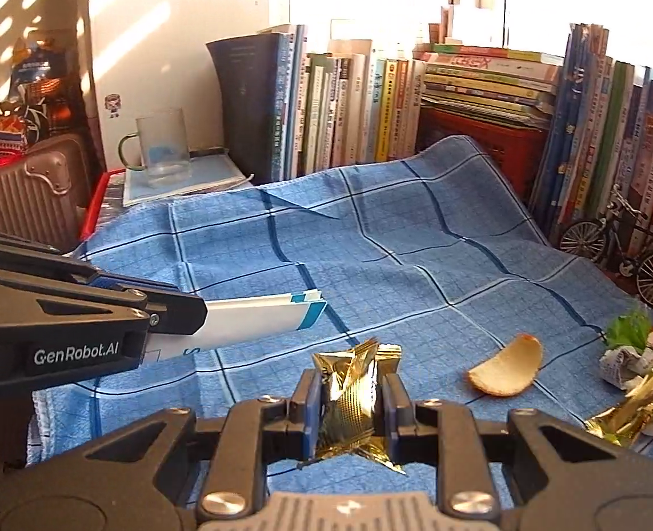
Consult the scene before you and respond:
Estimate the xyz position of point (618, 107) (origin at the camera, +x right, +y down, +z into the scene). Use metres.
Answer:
(0.342, -0.192, 0.395)

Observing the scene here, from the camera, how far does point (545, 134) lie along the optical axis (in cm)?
48.7

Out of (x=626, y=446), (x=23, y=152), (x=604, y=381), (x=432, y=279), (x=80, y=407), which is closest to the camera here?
(x=626, y=446)

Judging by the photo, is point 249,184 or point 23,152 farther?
point 23,152

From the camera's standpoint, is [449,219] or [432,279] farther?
[449,219]

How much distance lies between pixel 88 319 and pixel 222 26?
676 millimetres

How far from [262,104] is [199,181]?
137mm

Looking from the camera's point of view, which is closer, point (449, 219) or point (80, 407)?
point (80, 407)

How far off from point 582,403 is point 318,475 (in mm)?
204

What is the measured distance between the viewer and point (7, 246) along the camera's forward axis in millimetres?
146

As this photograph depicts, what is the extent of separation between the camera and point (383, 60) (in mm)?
594

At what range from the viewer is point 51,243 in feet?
2.093

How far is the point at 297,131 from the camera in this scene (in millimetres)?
568

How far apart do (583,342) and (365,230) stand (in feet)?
0.935

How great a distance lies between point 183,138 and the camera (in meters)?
0.569

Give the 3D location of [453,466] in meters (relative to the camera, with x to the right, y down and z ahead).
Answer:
(0.022, 0.035, 0.065)

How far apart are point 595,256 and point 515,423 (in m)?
0.468

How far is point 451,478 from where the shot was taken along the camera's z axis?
62 mm

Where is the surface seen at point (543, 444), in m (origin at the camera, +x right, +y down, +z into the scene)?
(0.040, 0.034, 0.067)

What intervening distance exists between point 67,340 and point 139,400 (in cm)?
21.9

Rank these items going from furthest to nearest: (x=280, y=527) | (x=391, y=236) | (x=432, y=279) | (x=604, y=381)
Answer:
(x=391, y=236)
(x=432, y=279)
(x=604, y=381)
(x=280, y=527)

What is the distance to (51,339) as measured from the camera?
0.092m

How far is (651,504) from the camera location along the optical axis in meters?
0.043
